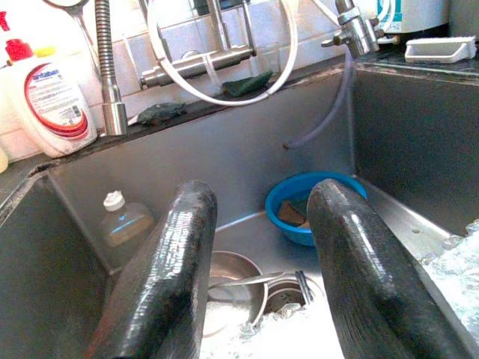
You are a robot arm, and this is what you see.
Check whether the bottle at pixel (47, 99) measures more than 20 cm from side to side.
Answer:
no
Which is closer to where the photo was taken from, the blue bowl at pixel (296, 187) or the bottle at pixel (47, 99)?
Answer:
the bottle
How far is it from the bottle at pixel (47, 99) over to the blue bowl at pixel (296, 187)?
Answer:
16.2 in
